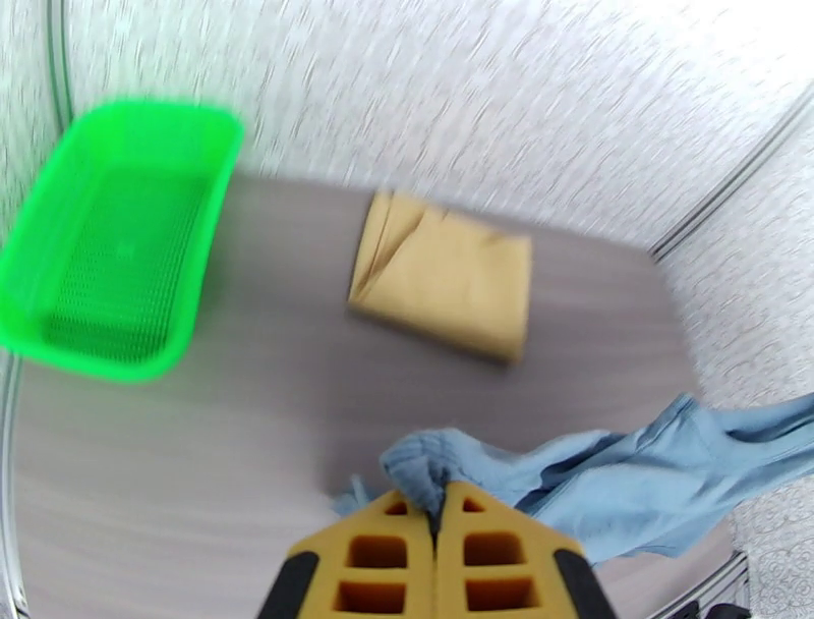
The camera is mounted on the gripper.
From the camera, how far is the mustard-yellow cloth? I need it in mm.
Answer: 578
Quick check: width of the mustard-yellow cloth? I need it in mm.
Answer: 246
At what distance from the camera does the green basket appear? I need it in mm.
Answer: 421
